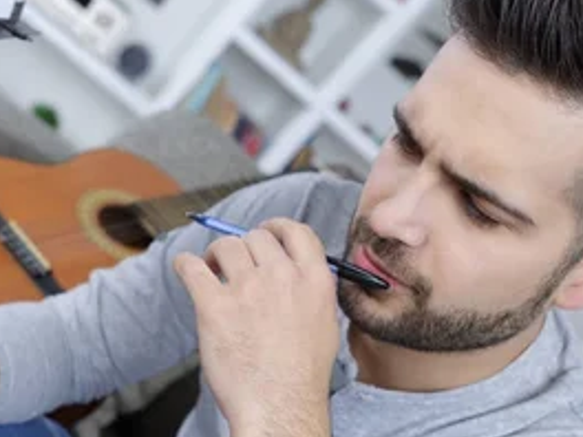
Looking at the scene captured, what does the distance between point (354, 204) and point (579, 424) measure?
1.18ft

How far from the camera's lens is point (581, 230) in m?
1.05

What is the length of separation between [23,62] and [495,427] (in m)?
2.62

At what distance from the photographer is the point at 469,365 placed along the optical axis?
110 centimetres

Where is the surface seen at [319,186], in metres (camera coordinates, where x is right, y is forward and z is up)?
(0.03, 1.26, 0.04)

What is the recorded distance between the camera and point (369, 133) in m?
3.46

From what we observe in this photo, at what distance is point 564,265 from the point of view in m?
1.08

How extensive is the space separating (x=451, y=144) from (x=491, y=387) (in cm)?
26

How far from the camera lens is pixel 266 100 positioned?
3.49m

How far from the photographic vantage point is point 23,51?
3.35 meters

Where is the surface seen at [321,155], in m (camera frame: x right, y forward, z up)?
(0.10, 3.52, 0.21)

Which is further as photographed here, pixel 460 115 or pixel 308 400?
pixel 460 115

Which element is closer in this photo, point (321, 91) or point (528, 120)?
point (528, 120)

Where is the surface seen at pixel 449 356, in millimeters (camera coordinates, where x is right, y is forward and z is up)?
(161, 1088, -142)

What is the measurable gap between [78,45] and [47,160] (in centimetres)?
118

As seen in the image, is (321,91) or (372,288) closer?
(372,288)

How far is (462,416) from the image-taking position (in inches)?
42.3

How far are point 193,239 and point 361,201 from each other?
0.76 feet

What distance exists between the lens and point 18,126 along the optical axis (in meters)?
1.99

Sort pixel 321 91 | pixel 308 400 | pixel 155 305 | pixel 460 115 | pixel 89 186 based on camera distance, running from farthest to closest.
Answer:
pixel 321 91
pixel 89 186
pixel 155 305
pixel 460 115
pixel 308 400

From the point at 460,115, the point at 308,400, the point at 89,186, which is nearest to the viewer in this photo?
the point at 308,400

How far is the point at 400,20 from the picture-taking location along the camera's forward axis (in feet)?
10.3

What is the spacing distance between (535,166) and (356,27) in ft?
7.90
